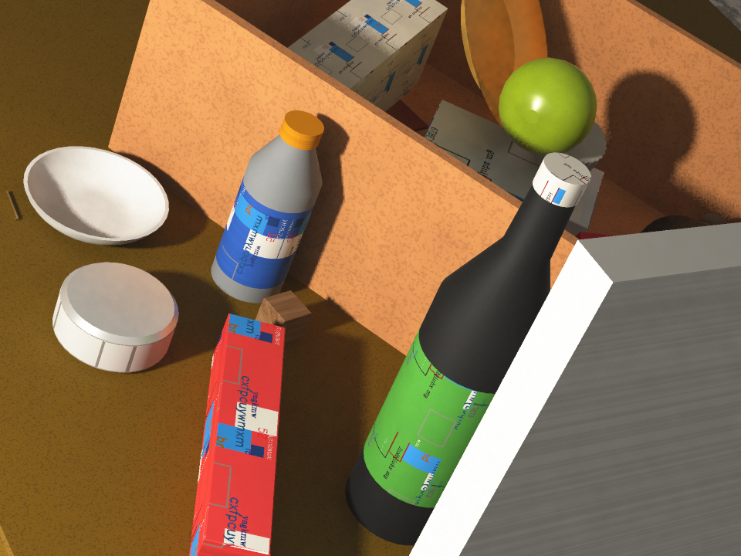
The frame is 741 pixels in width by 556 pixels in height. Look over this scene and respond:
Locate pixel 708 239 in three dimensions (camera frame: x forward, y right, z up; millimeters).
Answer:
(529, 113, 13)

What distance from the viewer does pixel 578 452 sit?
1.837 ft

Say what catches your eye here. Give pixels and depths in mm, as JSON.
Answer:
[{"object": "bottle", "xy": [461, 361], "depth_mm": 982}, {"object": "box", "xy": [240, 442], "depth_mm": 1041}]

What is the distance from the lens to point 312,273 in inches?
49.26

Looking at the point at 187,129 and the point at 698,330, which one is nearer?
the point at 698,330

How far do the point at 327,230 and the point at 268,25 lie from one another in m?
0.273

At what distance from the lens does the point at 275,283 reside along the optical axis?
3.999 feet

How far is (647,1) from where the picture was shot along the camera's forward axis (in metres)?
1.873

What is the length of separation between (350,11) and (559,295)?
903 millimetres

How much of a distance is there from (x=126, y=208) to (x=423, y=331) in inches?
13.54

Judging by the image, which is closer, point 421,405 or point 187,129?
point 421,405

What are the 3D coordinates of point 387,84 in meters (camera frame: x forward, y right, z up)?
(1.401, 0.015, 0.170)

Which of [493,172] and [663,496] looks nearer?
[663,496]

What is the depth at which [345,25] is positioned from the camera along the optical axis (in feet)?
4.479

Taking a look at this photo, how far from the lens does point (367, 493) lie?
107.2cm

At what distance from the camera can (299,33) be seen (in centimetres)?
148.6

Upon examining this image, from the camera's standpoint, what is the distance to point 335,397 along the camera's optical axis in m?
1.173

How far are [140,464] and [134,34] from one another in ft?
1.731
